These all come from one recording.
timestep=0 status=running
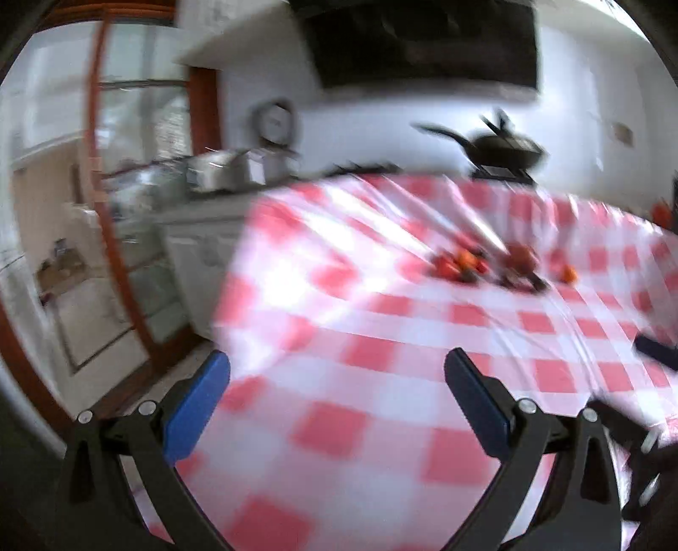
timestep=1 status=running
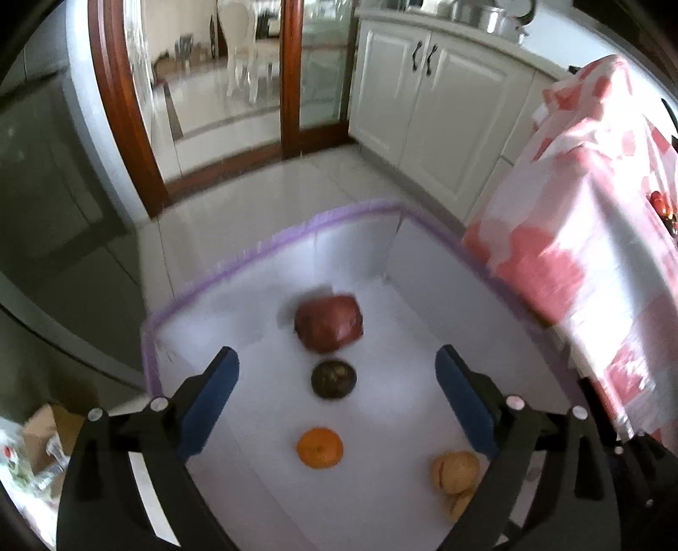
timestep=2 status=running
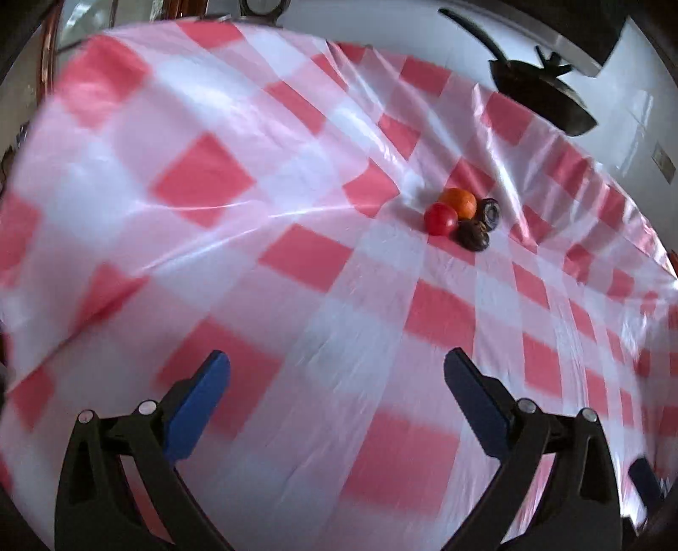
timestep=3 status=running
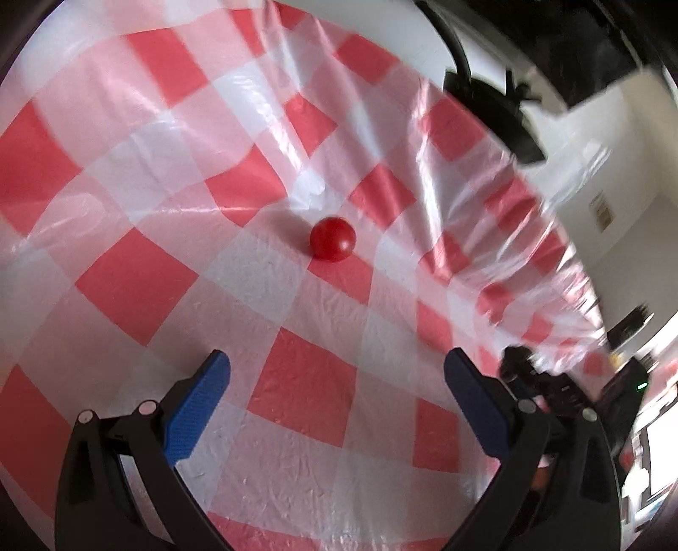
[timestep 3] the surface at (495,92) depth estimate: 328 mm.
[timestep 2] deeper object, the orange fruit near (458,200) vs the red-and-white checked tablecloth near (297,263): The orange fruit.
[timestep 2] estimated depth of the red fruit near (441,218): 240 mm.
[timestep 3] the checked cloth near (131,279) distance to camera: 107 mm.
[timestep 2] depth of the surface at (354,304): 173 mm.
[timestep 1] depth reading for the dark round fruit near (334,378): 219 mm.
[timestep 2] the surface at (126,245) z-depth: 123 mm.
